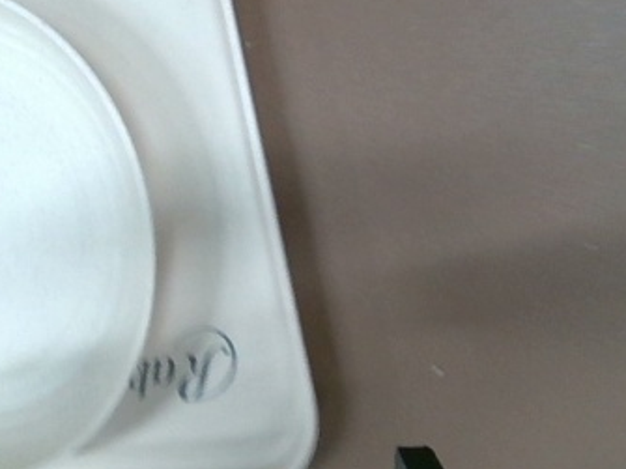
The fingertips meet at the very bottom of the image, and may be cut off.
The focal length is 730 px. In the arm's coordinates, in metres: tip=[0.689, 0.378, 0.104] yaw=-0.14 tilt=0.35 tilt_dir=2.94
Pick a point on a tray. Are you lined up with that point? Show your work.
Tray: pixel (245, 234)
Going straight down, the gripper lands at: (293, 342)
Error right in the image ≈ -0.017 m
Error up in the image ≈ 0.038 m
Image right, in the arm's axes = (cos(yaw), sin(yaw)) = (cos(-0.14), sin(-0.14)) = (0.990, -0.140)
Image up, in the arm's axes = (-sin(yaw), cos(yaw)) = (0.140, 0.990)
Move = error right × image right + error up × image up = -0.017 × (0.990, -0.140) + 0.038 × (0.140, 0.990) = (-0.012, 0.040) m
Goal = tip + move = (0.689, 0.378) + (-0.012, 0.040) = (0.677, 0.418) m
Length of the move = √((-0.012)² + 0.040²) = 0.042 m
Lined up (within 0.02 m)? 0.042 ≥ 0.02, so no
